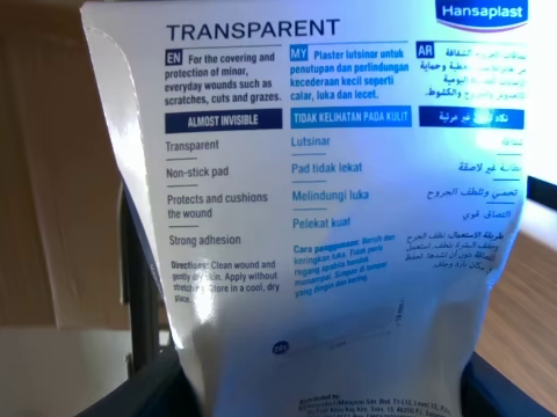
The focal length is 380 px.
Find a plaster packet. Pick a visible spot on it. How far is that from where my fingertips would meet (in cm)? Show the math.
Where the fingertips would meet: pixel (323, 345), depth ≈ 9.5 cm
Plaster packet: pixel (339, 209), depth ≈ 6.6 cm
Ahead = object depth − fingertip depth = 6.6 − 9.5 = -2.9 cm
Right of the fingertips ≈ 0.3 cm
Down from the fingertips ≈ -3.4 cm
Straight-line distance = √(ahead² + right² + down²) = √((-2.9)² + 0.3² + (-3.4)²) = 4.5 cm
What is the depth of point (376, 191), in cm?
6.7
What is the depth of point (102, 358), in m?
2.37
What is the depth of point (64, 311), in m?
0.96
